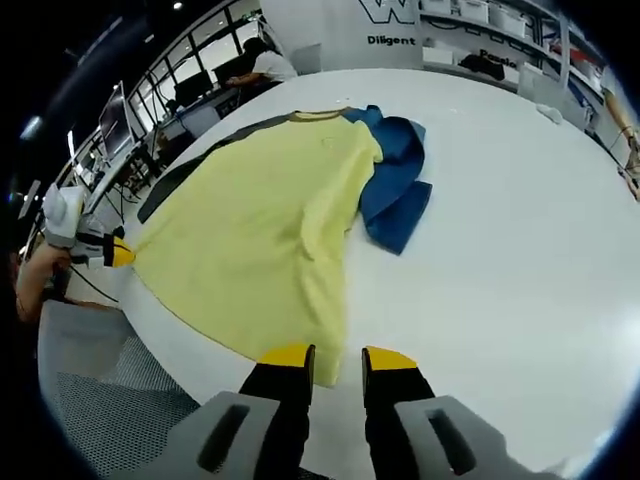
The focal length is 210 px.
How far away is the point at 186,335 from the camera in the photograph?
0.518 feet

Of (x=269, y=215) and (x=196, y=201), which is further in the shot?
(x=196, y=201)

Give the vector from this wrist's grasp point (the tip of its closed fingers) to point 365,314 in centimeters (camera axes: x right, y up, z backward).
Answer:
(1.3, 0.9, -1.7)

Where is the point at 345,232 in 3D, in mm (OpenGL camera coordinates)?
(13, 15, -187)

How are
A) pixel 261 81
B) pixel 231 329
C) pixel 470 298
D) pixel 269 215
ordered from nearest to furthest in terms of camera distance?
pixel 470 298, pixel 231 329, pixel 269 215, pixel 261 81

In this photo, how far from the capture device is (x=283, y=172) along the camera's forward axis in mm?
260

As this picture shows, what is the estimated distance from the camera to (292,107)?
45.1cm

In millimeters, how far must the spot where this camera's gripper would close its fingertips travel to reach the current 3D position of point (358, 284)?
43

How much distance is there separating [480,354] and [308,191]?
0.23 m

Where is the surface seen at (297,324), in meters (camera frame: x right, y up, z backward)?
(-0.025, -0.055, -0.147)

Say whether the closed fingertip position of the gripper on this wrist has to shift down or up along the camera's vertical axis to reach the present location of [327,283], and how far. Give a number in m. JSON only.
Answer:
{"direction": "up", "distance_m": 0.029}

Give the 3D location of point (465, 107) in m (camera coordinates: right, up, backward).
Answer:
(0.315, 0.332, -0.333)

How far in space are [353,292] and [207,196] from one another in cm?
26.1

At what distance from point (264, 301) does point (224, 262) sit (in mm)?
69

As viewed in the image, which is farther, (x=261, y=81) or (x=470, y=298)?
(x=261, y=81)

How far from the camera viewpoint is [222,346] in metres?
0.15

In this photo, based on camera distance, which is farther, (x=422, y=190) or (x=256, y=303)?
(x=422, y=190)

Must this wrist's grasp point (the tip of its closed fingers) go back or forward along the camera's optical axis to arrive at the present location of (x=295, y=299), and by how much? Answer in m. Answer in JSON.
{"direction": "forward", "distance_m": 0.031}

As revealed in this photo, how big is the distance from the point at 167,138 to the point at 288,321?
2.99 meters

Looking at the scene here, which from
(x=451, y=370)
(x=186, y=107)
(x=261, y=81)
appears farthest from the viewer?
(x=186, y=107)

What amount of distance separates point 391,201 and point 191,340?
0.766 feet

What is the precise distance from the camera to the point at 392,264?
163 mm

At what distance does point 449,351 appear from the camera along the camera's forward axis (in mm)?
116

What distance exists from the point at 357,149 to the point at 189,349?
278 millimetres

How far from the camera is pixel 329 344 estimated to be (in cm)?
13.3

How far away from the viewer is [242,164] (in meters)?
0.30

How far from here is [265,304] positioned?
161 mm
